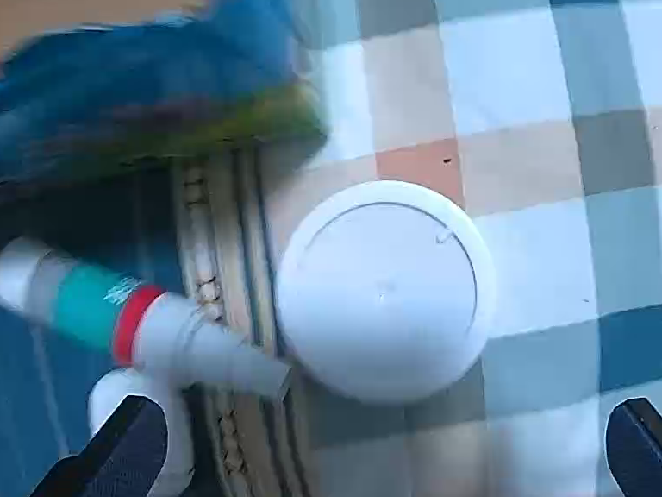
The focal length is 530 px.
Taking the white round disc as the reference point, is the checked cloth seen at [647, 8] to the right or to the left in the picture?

right

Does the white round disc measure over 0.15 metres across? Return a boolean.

false

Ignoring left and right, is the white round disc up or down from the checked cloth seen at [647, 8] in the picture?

down

